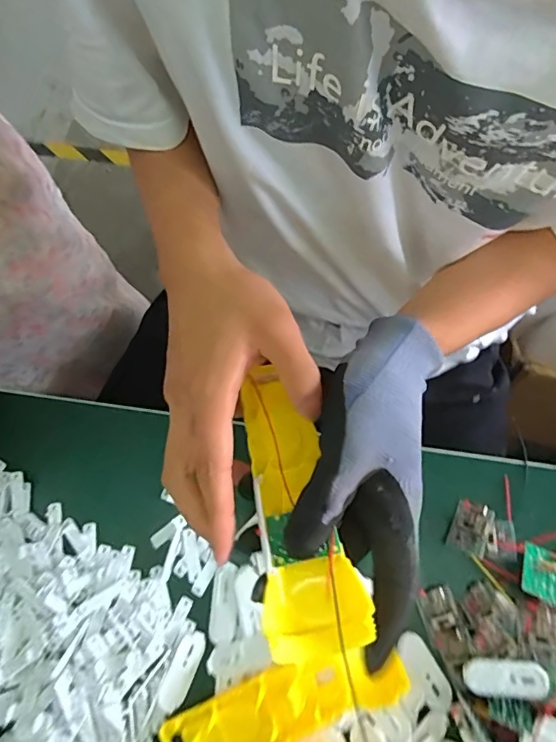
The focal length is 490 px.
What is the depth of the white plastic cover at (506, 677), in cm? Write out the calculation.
Endpoints: (462, 677), (550, 682)
True span ≈ 5.7 cm
Apparent span = √((550 - 462)² + (682 - 677)²) = 88 px
Depth = focal length · true span / apparent span = 490 · 5.7 / 88 = 31.7 cm
